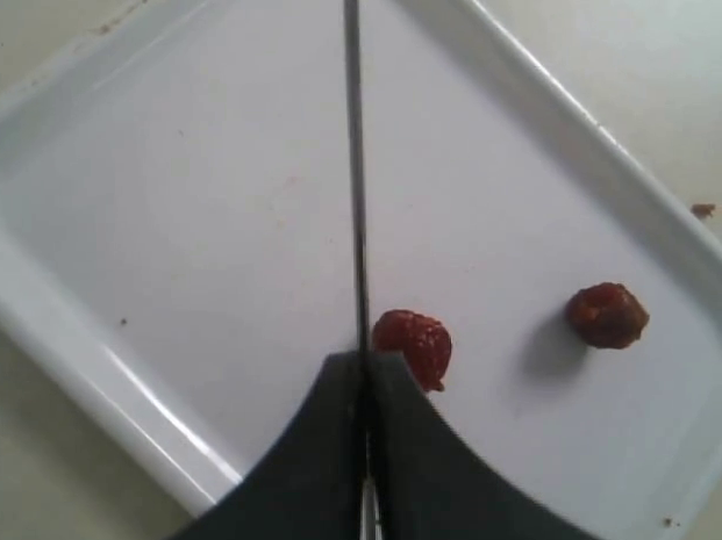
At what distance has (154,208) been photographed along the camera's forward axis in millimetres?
189

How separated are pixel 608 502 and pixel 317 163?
0.158 m

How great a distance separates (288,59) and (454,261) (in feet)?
0.314

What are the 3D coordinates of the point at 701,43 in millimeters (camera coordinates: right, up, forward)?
(150, 100, 253)

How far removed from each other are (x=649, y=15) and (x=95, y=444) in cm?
27.3

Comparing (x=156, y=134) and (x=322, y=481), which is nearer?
(x=322, y=481)

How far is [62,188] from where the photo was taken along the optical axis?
18.3 cm

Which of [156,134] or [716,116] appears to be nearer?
[156,134]

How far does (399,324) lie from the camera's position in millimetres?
180

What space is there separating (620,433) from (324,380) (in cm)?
15.4

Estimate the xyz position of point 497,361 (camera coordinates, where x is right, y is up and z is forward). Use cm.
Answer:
(4.8, -3.3, 20.7)

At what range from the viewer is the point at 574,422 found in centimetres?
21.0

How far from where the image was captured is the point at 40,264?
0.179 m

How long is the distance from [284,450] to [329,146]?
0.142 metres

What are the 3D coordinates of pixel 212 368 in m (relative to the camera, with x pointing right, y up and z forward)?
(-0.048, -0.032, 0.186)

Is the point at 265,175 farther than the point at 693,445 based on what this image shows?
No

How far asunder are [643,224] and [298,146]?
139mm

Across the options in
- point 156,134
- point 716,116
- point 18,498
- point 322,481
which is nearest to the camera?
point 322,481

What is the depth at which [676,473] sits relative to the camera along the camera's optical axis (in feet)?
0.706

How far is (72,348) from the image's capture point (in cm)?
17.4

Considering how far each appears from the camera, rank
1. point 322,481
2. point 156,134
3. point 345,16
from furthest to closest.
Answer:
point 345,16
point 156,134
point 322,481

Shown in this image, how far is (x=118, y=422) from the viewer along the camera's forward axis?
0.567 feet

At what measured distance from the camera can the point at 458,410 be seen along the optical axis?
201 millimetres
